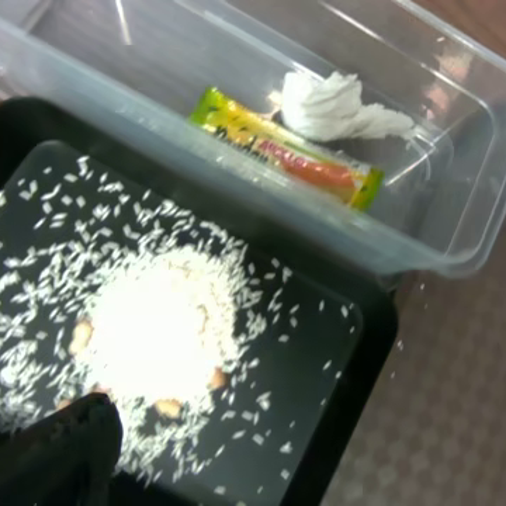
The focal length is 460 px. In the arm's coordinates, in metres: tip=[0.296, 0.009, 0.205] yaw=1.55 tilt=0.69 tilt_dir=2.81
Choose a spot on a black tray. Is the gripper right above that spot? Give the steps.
Black tray: at (26, 124)
Going straight down, the gripper lands at: (238, 365)
Gap right in the image ≈ -0.137 m
Gap up in the image ≈ 0.143 m
Image right, in the arm's axes = (cos(yaw), sin(yaw)) = (cos(1.55), sin(1.55)) = (0.021, 1.000)
Image up, in the arm's axes = (-sin(yaw), cos(yaw)) = (-1.000, 0.021)
Move = gap right × image right + gap up × image up = -0.137 × (0.021, 1.000) + 0.143 × (-1.000, 0.021) = (-0.146, -0.134) m
New position = tip + move = (0.296, 0.009) + (-0.146, -0.134) = (0.150, -0.125) m
Length of the move = √((-0.146)² + (-0.134)²) = 0.198 m
Lined up (within 0.02 m)? 0.198 ≥ 0.02, so no
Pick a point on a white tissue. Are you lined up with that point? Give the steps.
White tissue: at (325, 111)
Going straight down, the gripper lands at: (238, 365)
Gap right in the image ≈ 0.047 m
Gap up in the image ≈ 0.168 m
Image right, in the arm's axes = (cos(yaw), sin(yaw)) = (cos(1.55), sin(1.55)) = (0.021, 1.000)
Image up, in the arm's axes = (-sin(yaw), cos(yaw)) = (-1.000, 0.021)
Move = gap right × image right + gap up × image up = 0.047 × (0.021, 1.000) + 0.168 × (-1.000, 0.021) = (-0.167, 0.051) m
New position = tip + move = (0.296, 0.009) + (-0.167, 0.051) = (0.129, 0.060) m
Length of the move = √((-0.167)² + 0.051²) = 0.175 m
Lined up (within 0.02 m)? 0.175 ≥ 0.02, so no
